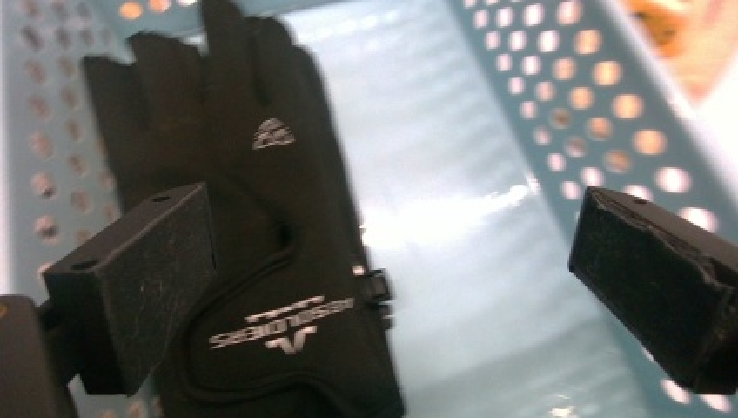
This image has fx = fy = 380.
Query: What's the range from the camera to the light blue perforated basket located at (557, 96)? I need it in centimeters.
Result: I'd say 16.7 cm.
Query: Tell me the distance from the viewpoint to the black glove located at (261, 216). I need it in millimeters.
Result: The black glove located at (261, 216) sits about 147 mm away.
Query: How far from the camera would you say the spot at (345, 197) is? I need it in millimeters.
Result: It's about 173 mm away.
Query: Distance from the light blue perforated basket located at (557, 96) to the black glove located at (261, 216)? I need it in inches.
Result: Best guess: 5.4 in.
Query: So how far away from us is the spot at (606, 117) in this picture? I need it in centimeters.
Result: The camera is 14.6 cm from the spot at (606, 117).
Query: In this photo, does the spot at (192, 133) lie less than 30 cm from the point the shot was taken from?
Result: Yes
